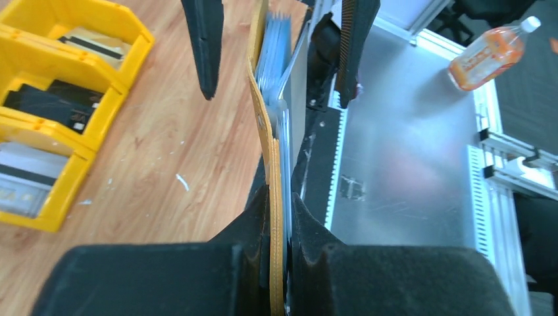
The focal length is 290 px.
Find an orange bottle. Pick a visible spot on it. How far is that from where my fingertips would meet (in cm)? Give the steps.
Where the fingertips would meet: at (282, 196), depth ≈ 14.9 cm
Orange bottle: at (493, 52), depth ≈ 67.3 cm
Forward = object depth − fingertip depth = 67.3 − 14.9 = 52.4 cm
Right of the fingertips ≈ 50.2 cm
Down from the fingertips ≈ -27.7 cm
Straight-line distance = √(forward² + right² + down²) = √(52.4² + 50.2² + (-27.7)²) = 77.7 cm
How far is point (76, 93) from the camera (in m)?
0.454
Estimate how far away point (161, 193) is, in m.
0.449
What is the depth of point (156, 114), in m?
0.495
